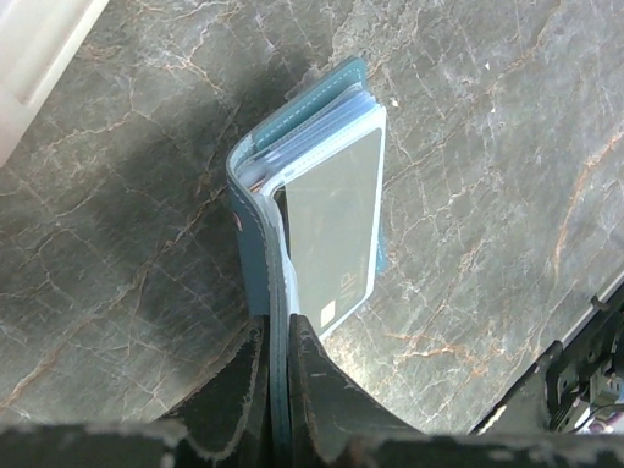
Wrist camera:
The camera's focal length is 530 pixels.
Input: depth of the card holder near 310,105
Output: 6.7 inches
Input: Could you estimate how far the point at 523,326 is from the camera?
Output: 14.2 inches
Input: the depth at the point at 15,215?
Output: 5.8 inches
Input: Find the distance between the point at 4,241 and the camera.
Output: 5.8 inches
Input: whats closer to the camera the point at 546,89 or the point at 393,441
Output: the point at 393,441
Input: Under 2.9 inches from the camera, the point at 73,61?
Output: no
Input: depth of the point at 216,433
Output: 2.8 inches
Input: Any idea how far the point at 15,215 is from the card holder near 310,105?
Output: 3.7 inches
